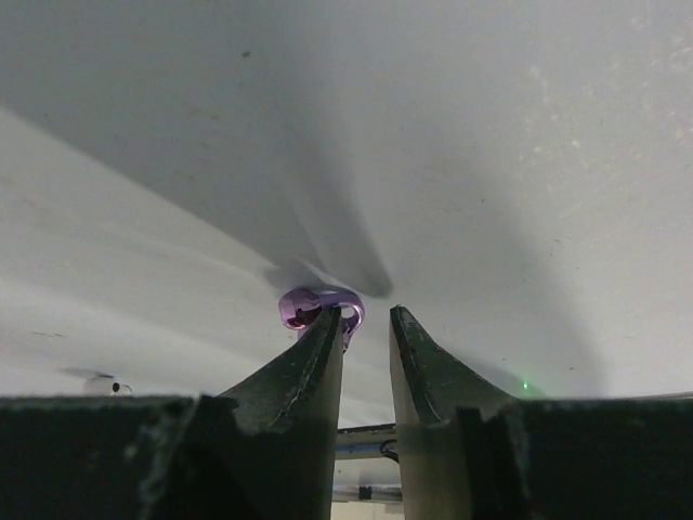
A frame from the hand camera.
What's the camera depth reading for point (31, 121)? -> The distance from the camera to point (31, 121) is 9.0 centimeters.
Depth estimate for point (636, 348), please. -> Seen from the camera, point (636, 348) lies at a depth of 18.1 centimeters.
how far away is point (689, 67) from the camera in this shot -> The estimated depth of point (689, 67) from the camera is 7.1 centimeters.
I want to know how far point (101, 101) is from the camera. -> From the lens, point (101, 101) is about 8.5 centimeters away.
